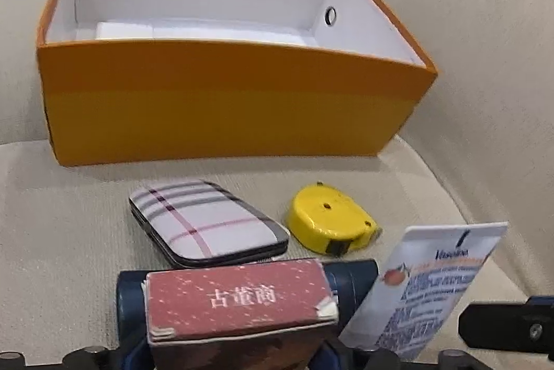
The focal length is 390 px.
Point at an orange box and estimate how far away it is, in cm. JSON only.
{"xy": [233, 114], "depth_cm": 26.5}
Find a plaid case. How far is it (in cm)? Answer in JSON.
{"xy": [206, 222], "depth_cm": 18.9}
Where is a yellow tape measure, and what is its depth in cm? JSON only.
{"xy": [329, 218], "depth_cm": 24.3}
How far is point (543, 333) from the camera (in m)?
0.09
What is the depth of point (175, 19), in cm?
38.5
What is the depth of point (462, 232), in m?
0.11
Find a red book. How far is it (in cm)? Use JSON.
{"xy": [237, 308], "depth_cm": 10.6}
